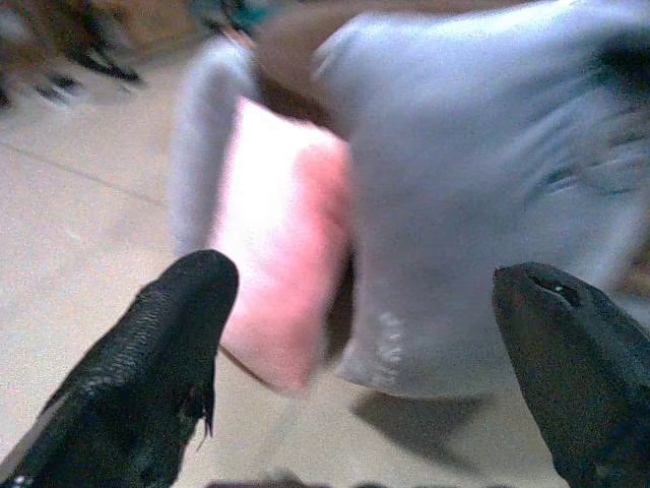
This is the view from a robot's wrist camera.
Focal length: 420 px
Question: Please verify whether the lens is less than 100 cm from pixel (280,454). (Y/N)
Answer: Y

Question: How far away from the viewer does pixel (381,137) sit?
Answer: 30 cm

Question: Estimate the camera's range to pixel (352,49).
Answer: 29 cm

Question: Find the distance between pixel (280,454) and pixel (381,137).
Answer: 45 cm

